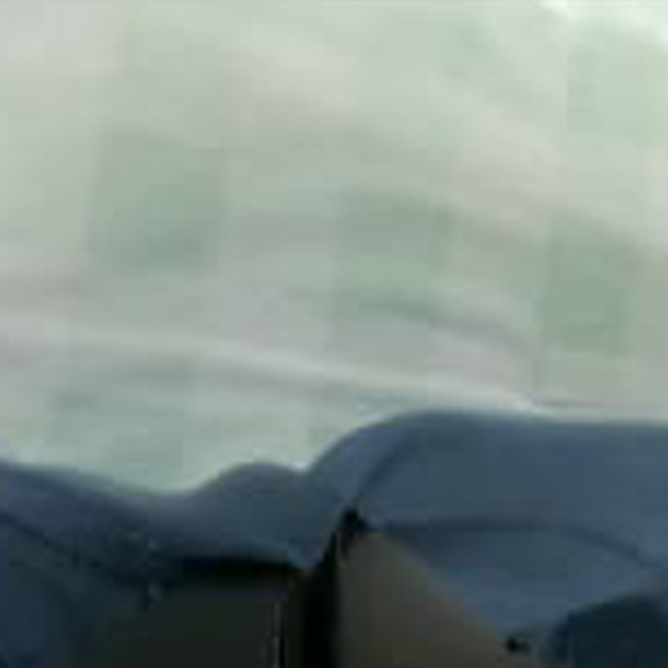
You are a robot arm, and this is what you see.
**Can you tell if the spot at pixel column 565, row 251 is more than 70 cm away from the camera?**
No.

**does the spot at pixel column 469, row 28 sit further than 53 cm away from the lens**
No.

**Camera distance of the spot at pixel column 373, row 390, in cm? Number only.**
32.6

**Between the spot at pixel column 233, row 224 and the spot at pixel column 569, row 268, which is nearer the lens?**
spot at pixel column 233, row 224

**So how far away from us is the spot at pixel column 294, row 141 in this picture, in cm? Number only.**
31.2

**Report the depth value at the spot at pixel column 163, row 76. Measure in cm. Number only.**
29.5

